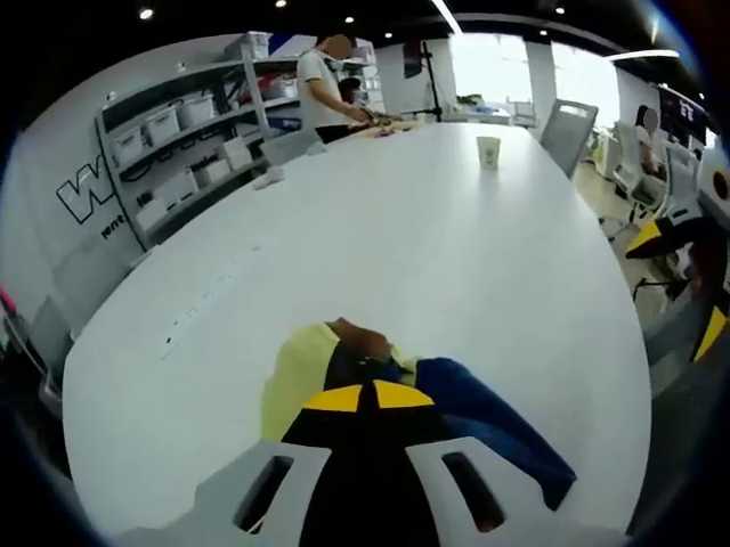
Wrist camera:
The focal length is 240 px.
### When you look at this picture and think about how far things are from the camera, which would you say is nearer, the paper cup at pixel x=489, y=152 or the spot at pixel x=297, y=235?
The spot at pixel x=297, y=235, it seems.

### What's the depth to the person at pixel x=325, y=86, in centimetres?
Looks like 131.7 centimetres.

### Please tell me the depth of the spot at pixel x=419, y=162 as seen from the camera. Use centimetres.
Somewhere near 65.9 centimetres.

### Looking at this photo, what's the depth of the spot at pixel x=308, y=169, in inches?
About 33.7 inches from the camera.

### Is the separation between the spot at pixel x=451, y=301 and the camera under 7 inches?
no

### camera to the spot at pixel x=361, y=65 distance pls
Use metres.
Roughly 3.221 metres.

